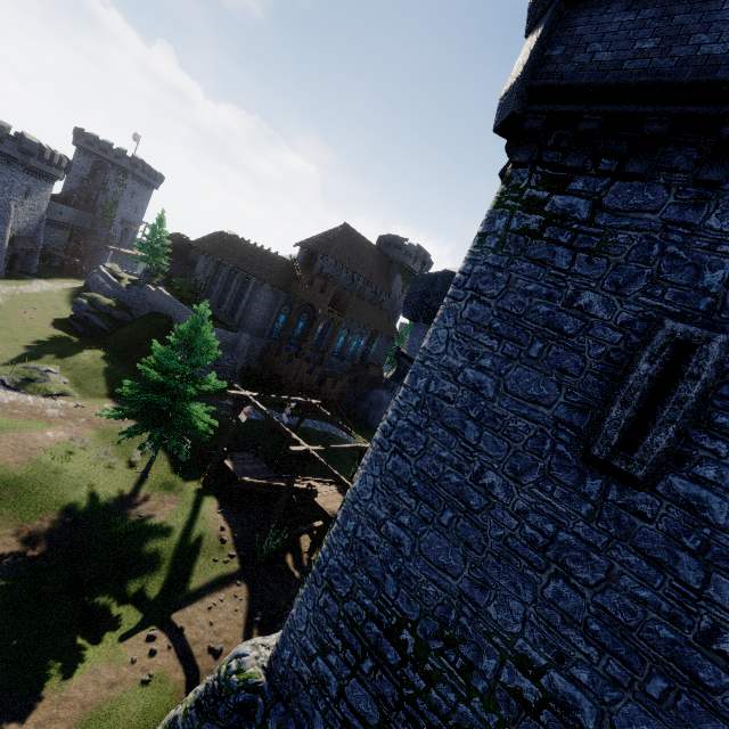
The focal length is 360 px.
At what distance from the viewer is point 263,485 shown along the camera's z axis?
21484mm

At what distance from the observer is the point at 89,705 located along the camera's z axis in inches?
440

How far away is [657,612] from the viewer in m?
5.17

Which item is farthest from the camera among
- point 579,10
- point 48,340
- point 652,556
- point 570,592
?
point 48,340

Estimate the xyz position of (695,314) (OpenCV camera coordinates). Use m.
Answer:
(4.95, -0.74, 5.45)

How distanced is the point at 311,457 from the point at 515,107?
618 inches

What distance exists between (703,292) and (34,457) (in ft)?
88.7

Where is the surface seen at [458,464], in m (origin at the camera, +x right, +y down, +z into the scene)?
(1.83, 1.94, 7.09)

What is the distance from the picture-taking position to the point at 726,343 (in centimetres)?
511

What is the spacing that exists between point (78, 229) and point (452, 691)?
83.1 m

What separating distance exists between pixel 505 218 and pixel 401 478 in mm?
5766

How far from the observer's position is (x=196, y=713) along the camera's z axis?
8859mm

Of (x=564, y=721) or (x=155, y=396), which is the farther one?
(x=155, y=396)

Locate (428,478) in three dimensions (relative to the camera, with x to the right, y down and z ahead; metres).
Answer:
(1.30, 2.32, 7.38)

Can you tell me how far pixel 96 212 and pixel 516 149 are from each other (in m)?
84.5

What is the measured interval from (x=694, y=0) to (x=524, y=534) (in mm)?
8941

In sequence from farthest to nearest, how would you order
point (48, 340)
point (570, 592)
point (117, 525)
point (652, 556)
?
1. point (48, 340)
2. point (117, 525)
3. point (570, 592)
4. point (652, 556)

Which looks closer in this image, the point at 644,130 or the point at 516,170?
the point at 644,130

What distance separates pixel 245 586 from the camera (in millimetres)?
17562

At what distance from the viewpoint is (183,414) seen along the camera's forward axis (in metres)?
20.2

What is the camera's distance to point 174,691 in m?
12.4

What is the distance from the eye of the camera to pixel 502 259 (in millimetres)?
7238

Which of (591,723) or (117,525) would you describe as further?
(117,525)
